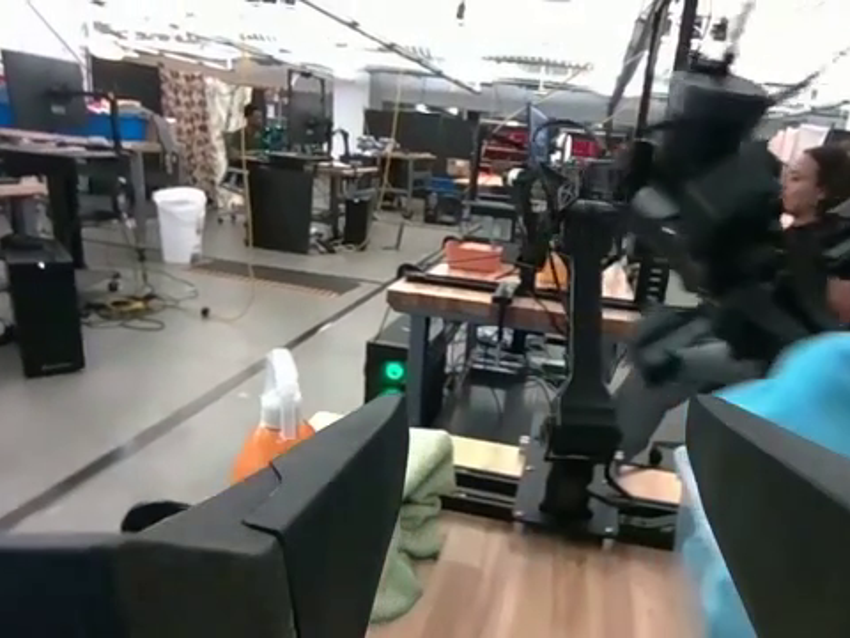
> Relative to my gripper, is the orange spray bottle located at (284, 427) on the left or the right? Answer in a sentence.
For alignment with the orange spray bottle located at (284, 427), the direction of travel is left.
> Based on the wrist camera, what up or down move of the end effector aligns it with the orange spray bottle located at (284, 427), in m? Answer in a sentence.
Aligning the fingers with the orange spray bottle located at (284, 427), as seen in the wrist camera, takes a vertical move of 0.186 meters down.
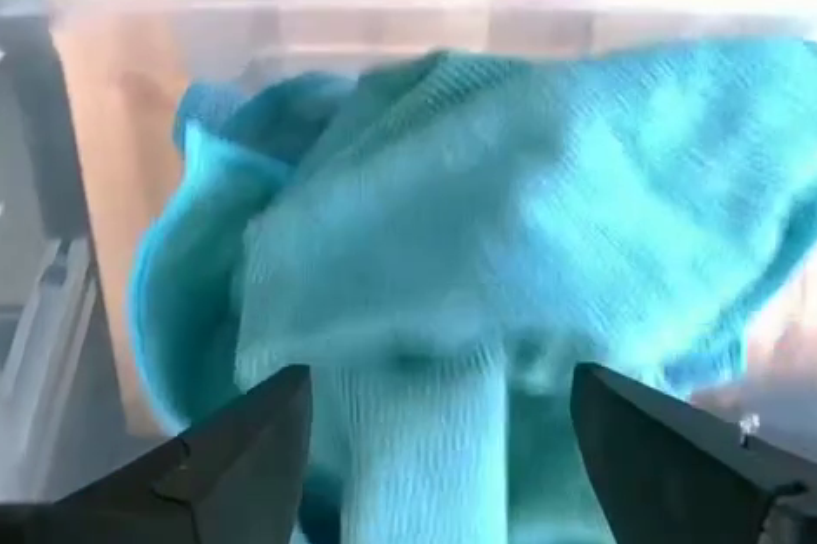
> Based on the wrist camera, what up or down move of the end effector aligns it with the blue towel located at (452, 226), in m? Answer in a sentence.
Aligning the fingers with the blue towel located at (452, 226), as seen in the wrist camera, takes a vertical move of 0.023 meters up.
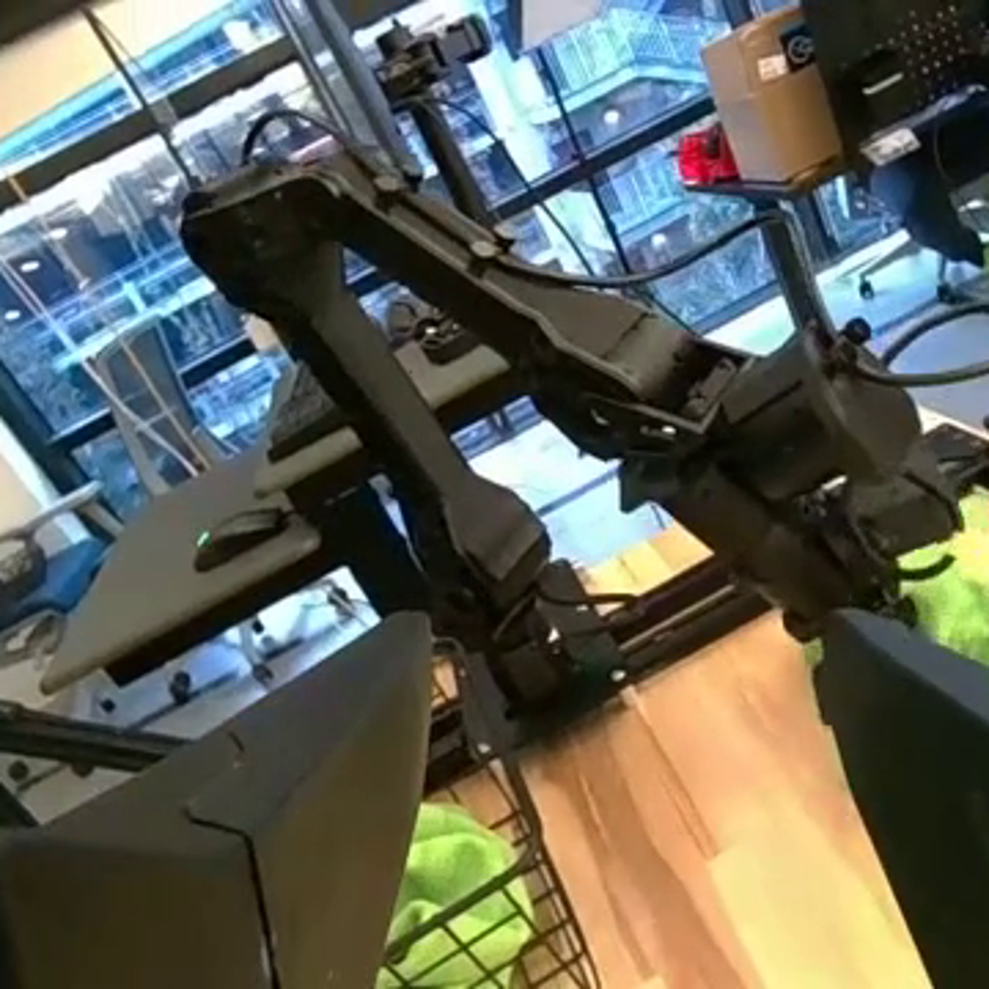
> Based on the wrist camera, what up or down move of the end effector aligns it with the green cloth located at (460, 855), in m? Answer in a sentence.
Aligning the fingers with the green cloth located at (460, 855), as seen in the wrist camera, takes a vertical move of 0.291 meters down.
